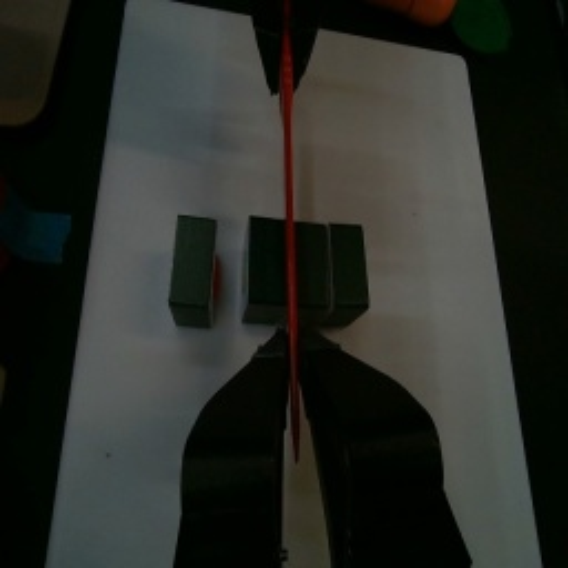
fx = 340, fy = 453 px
Prompt: Pick the farther one: point (280, 163) or the joined blocks at pixel (327, 265).
Response: Point (280, 163)

Prompt: Tell me how far into the scene point (214, 138) sits, measured from the camera. Answer in meters.
Response: Roughly 0.225 m

Prompt: Find the depth of point (265, 165). Answer in meters.
Response: Roughly 0.225 m

Prompt: Give the depth of point (214, 358) relative to the camera. Answer in meters.
Response: Roughly 0.189 m

Prompt: What's the z-distance of point (136, 531) from the camera? Answer in meters.
Response: Roughly 0.162 m

Prompt: Not the pixel distance, the real one: how far is the joined blocks at pixel (327, 265) from point (280, 163)? Answer in meters.
Response: Roughly 0.078 m

Prompt: Can you tell how far point (143, 416) is from the camera? Answer in meters.
Response: Roughly 0.176 m

